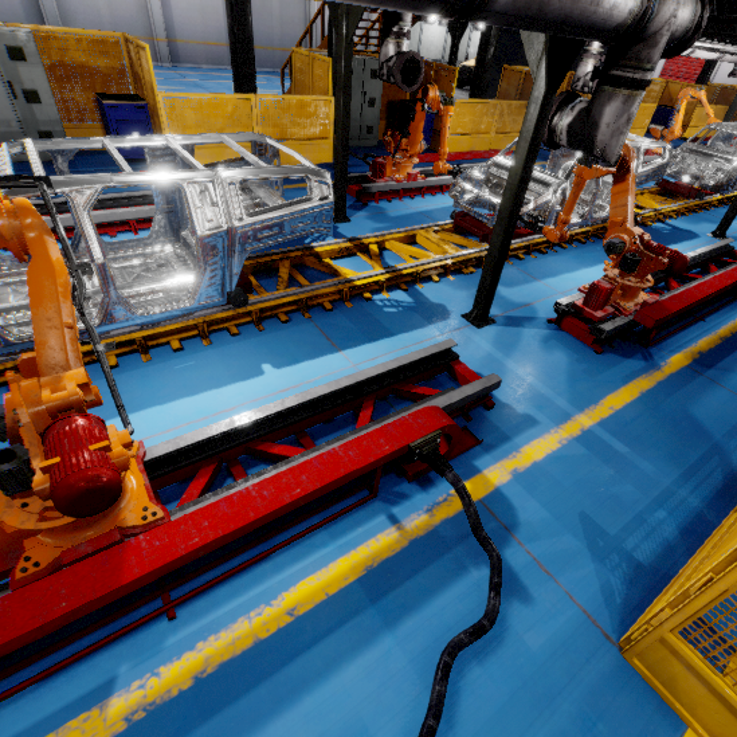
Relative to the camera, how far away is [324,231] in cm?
506

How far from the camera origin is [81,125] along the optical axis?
32.7ft

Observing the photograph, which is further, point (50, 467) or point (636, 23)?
point (636, 23)

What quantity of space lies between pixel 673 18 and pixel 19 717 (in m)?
7.08

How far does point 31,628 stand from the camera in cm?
227

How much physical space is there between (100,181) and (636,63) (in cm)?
504

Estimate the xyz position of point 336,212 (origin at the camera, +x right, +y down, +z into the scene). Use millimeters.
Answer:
(-599, -2987, 8282)

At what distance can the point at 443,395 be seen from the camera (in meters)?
4.20

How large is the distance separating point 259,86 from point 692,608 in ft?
76.7

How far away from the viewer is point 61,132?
9.30 metres

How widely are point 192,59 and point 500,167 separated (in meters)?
21.3

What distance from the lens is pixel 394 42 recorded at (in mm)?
7287

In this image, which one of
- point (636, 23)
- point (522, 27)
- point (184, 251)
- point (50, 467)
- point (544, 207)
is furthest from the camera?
point (544, 207)

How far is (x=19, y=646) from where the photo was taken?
2292 mm

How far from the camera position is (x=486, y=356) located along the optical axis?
5399 mm

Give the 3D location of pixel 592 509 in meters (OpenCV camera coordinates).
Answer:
(2.02, 1.27, 3.76)

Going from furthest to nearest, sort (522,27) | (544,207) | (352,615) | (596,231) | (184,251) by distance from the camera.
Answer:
1. (596,231)
2. (544,207)
3. (184,251)
4. (522,27)
5. (352,615)

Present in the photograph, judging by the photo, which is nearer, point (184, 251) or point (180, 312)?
point (180, 312)

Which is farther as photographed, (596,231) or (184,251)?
(596,231)

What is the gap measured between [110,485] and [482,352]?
14.1ft

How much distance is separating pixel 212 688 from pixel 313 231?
4.22 m

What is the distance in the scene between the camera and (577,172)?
19.4ft

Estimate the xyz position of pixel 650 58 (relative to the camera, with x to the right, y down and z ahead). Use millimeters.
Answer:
(2684, -2948, 3948)
